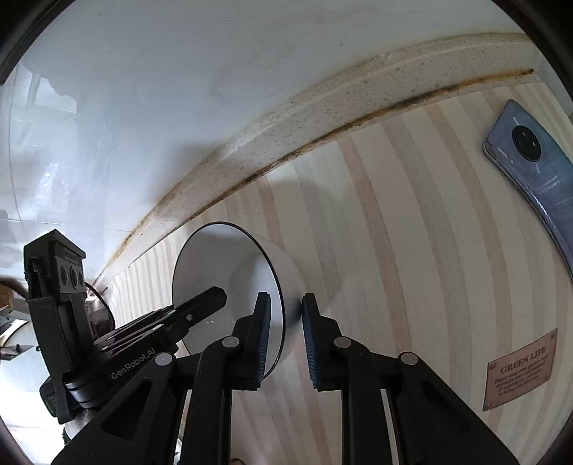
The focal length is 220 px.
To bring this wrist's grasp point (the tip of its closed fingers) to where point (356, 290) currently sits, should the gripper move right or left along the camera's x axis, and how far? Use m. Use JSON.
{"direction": "right", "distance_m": 0.050}

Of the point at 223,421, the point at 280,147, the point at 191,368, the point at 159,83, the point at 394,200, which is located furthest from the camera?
the point at 280,147

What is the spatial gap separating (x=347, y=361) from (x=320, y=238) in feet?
0.372

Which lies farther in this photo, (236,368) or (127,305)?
(127,305)

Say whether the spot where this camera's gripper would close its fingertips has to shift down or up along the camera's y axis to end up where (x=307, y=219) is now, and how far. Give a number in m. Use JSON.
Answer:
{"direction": "up", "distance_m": 0.055}

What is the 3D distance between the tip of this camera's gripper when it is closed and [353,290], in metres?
0.054

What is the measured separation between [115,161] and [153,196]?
7.9 cm

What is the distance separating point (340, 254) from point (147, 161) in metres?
0.186

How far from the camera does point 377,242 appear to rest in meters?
0.147

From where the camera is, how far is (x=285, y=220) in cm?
18.8

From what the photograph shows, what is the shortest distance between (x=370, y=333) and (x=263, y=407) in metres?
0.143

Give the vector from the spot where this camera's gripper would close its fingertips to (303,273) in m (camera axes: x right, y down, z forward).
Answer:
(0.014, -0.011, 0.045)

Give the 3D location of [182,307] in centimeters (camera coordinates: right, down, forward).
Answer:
(-8.0, 5.1, 15.5)

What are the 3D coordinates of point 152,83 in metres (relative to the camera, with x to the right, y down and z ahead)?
(-0.083, -0.100, 0.094)

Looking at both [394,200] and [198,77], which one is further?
[394,200]

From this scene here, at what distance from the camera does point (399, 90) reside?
12.7 cm

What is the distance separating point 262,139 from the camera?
172 millimetres

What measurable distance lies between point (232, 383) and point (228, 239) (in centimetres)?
12.0

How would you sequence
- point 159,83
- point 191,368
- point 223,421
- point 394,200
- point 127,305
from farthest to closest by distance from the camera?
1. point 127,305
2. point 394,200
3. point 159,83
4. point 191,368
5. point 223,421

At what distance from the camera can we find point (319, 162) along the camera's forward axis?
175mm

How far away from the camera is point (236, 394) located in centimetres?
20.4

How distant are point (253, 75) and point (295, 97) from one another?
1.57 inches

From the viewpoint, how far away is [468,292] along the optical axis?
10.8 centimetres

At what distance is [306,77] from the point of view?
0.125 metres

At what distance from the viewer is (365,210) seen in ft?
0.502

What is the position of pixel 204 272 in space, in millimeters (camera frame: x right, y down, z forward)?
(-70, 26, 184)

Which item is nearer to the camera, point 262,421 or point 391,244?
point 391,244
